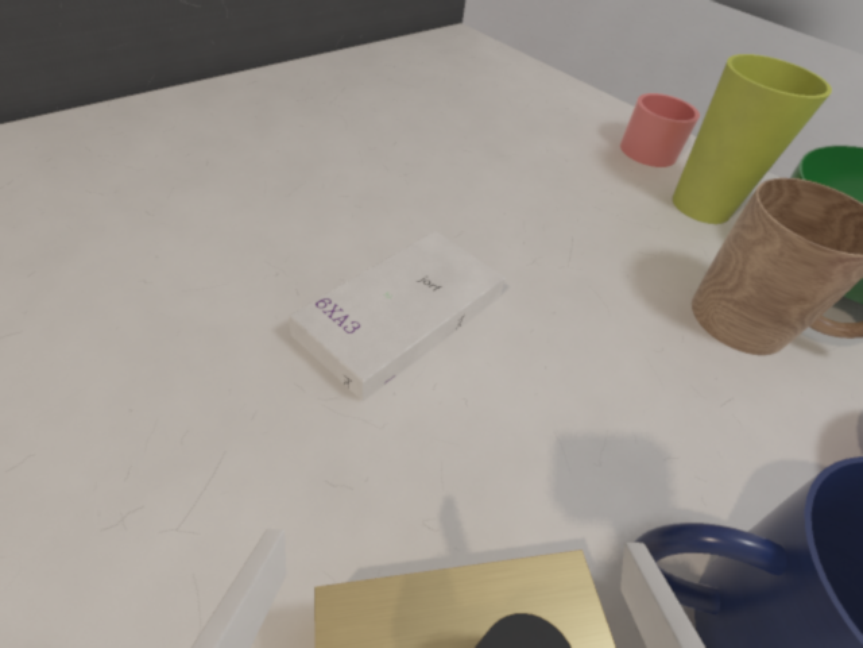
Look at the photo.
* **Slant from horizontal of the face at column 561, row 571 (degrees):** 0
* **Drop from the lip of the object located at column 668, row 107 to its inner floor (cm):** 4
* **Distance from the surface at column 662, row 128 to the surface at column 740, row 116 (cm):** 10
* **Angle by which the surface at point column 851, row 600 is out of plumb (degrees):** 4
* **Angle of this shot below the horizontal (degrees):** 47
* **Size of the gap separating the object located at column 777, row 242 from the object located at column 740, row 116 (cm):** 7
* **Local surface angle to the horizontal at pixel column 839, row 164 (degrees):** 82
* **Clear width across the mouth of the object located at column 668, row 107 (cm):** 5
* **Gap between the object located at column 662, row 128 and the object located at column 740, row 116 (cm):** 3
